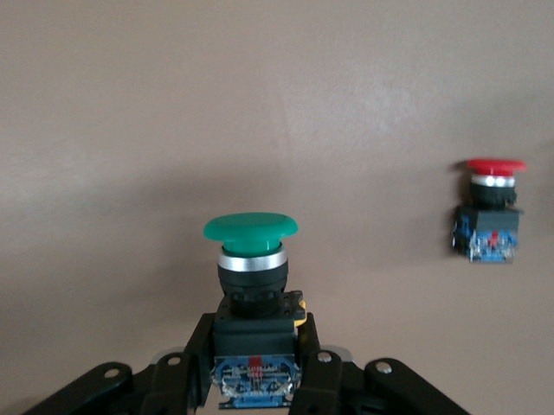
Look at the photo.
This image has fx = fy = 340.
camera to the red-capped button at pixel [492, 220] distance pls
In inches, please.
about 10 inches

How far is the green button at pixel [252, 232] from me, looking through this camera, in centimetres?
about 13 centimetres

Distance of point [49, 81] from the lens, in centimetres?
about 25 centimetres

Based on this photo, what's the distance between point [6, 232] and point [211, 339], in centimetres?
about 24 centimetres

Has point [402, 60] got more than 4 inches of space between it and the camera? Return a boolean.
true

